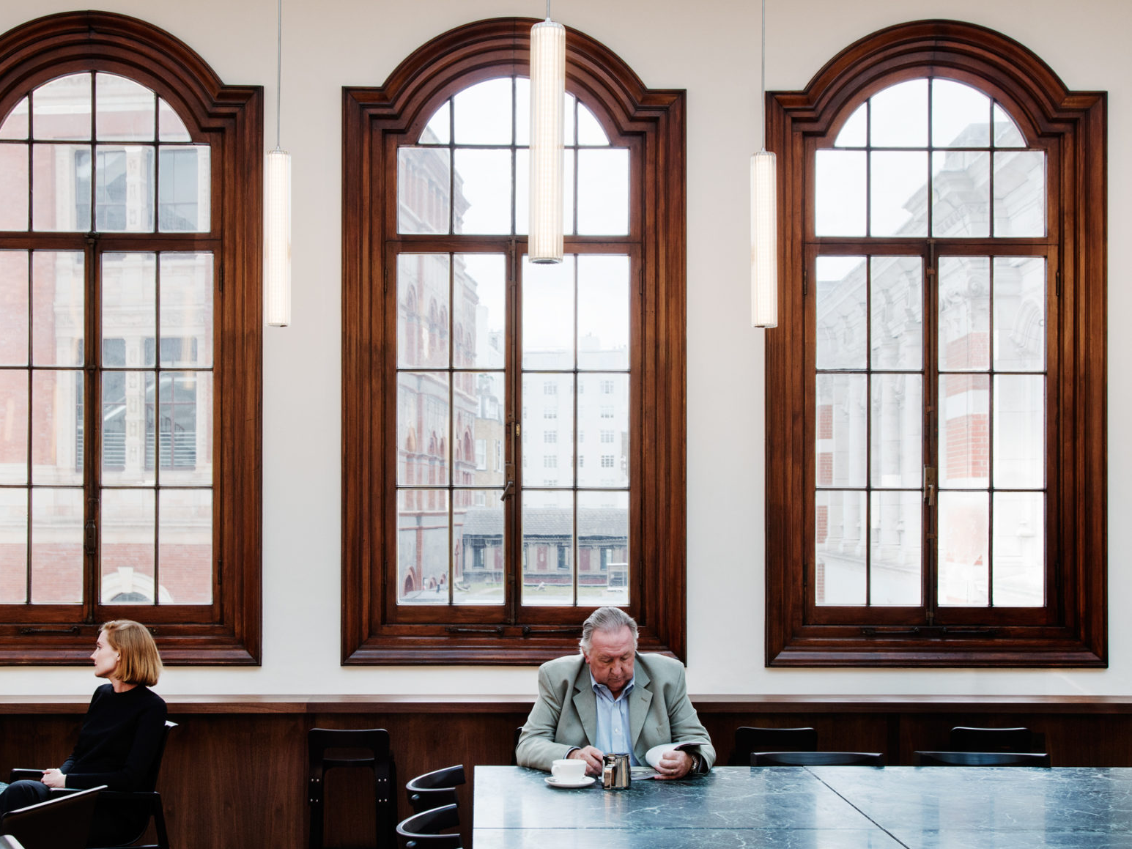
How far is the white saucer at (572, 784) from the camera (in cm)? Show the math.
Edge pixels: (545, 782), (595, 782)
Physical size ≈ 17.1 cm
Size in the image = 595 − 545 = 50 px
Focal length ≈ 1090 px
Depth = focal length × physical size ÷ size in the image = 1090 × 17.1 ÷ 50 = 372.8 cm
